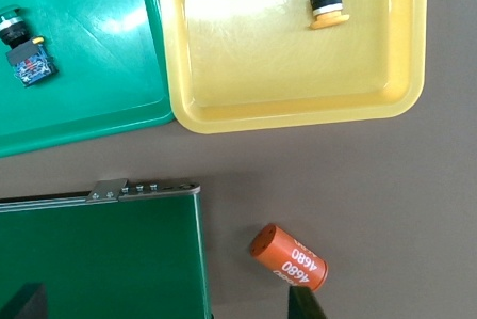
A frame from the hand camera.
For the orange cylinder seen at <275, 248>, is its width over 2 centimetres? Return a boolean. True
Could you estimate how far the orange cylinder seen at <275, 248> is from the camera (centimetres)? 45.6 centimetres.
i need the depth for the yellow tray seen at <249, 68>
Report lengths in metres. 0.448 metres.
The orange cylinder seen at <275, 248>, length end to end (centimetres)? 8.9 centimetres.
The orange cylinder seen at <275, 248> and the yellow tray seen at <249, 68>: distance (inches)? 7.8 inches.
